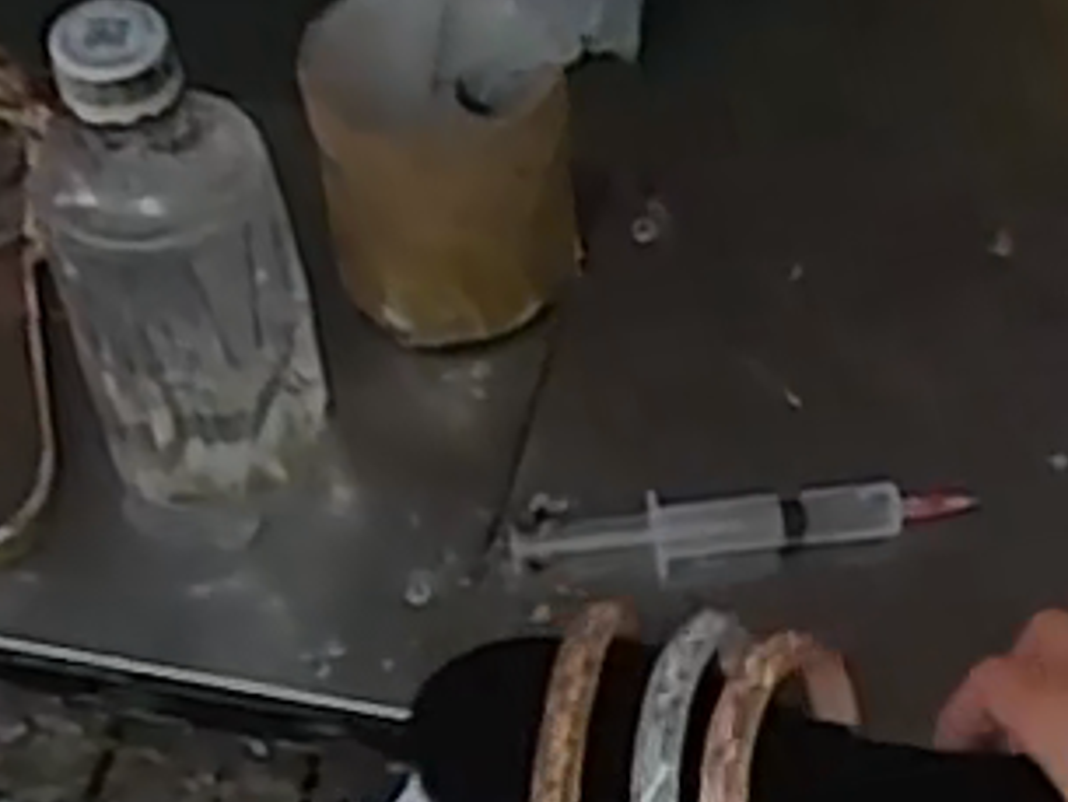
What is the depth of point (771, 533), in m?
0.617
